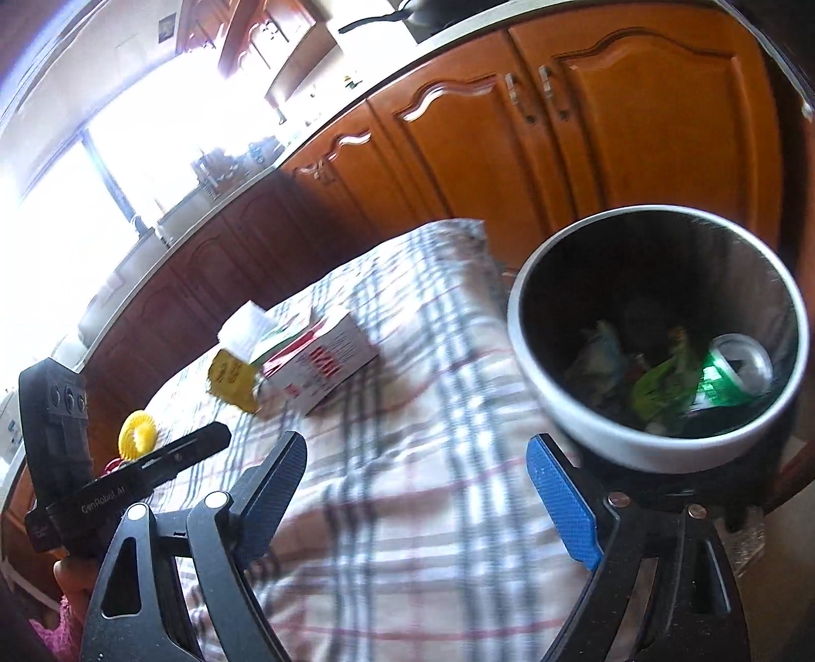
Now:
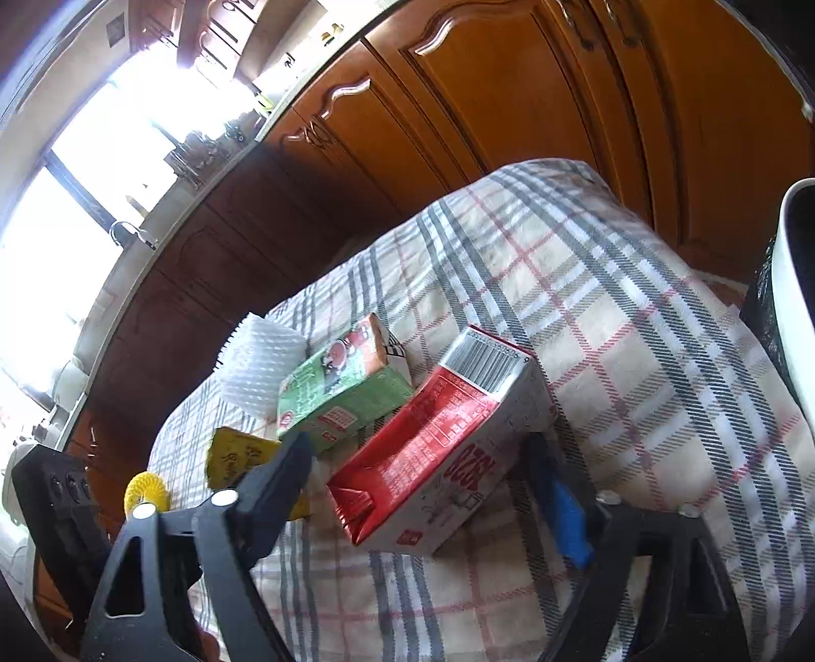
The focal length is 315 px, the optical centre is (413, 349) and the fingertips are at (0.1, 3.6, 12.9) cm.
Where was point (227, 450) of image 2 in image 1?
[221, 361]
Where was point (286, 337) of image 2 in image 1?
[267, 321]
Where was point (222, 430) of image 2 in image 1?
[221, 352]
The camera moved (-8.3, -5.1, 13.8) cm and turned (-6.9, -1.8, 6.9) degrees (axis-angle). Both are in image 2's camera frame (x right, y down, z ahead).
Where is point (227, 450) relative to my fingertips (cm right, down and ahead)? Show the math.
Match in image 1: (221, 361)
Lens distortion: too large to triangulate
Depth by eye ~ 14.1 cm
Right of the camera ~ -10.0 cm
Down from the camera ~ 5.4 cm
From the fingertips = (right, down, depth) - fingertips = (-10.0, 5.4, 14.1) - (0.1, 3.6, 12.9) = (-10.1, 1.8, 1.2) cm
Would the fingertips close on that exact spot? no
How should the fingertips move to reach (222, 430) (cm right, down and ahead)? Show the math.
Match in image 1: (221, 352)
Lens distortion: noticeable, but triangulation still works here
With the camera's turn undone = (221, 352) rotated by (6.9, 1.8, -6.9) degrees = (233, 336)
Parallax in y = 336 - 430 = -94 px
Pixels from centre = 336 - 349 = -13 px
Depth = (focal length * move down - pixels from centre * move ahead) / parallax = (315 * (-5.1) - (-13) * 13.8) / (-94) = (-1606.5 - (-179.4)) / (-94) = -1427.1 / (-94) = 15.2 cm
Right of the camera ~ -11.0 cm
Down from the camera ~ 4.6 cm
From the fingertips = (right, down, depth) - fingertips = (-11.0, 4.6, 15.2) - (0.1, 3.6, 12.9) = (-11.1, 1.0, 2.3) cm
Would the fingertips close on that exact spot? no
